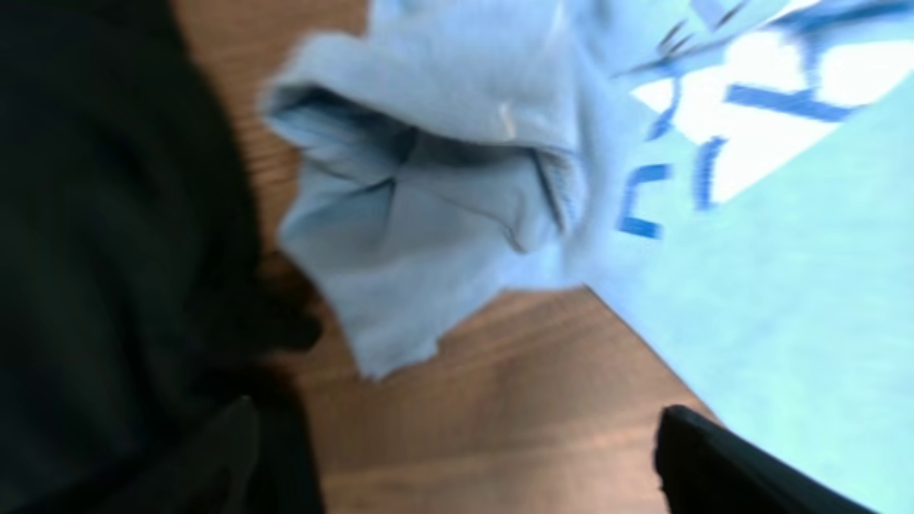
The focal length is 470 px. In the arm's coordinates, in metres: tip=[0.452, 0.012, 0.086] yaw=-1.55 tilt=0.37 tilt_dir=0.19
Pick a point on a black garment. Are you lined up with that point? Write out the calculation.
Black garment: at (137, 307)
Going straight down, the gripper lands at: (471, 320)
Gap right in the image ≈ -0.113 m
Gap up in the image ≈ 0.009 m
Image right, in the arm's axes = (cos(yaw), sin(yaw)) = (cos(-1.55), sin(-1.55)) = (0.021, -1.000)
Image up, in the arm's axes = (-sin(yaw), cos(yaw)) = (1.000, 0.021)
Move = gap right × image right + gap up × image up = -0.113 × (0.021, -1.000) + 0.009 × (1.000, 0.021) = (0.007, 0.113) m
New position = tip + move = (0.452, 0.012) + (0.007, 0.113) = (0.459, 0.125) m
Length of the move = √(0.007² + 0.113²) = 0.113 m
Lined up (within 0.02 m)? 0.113 ≥ 0.02, so no
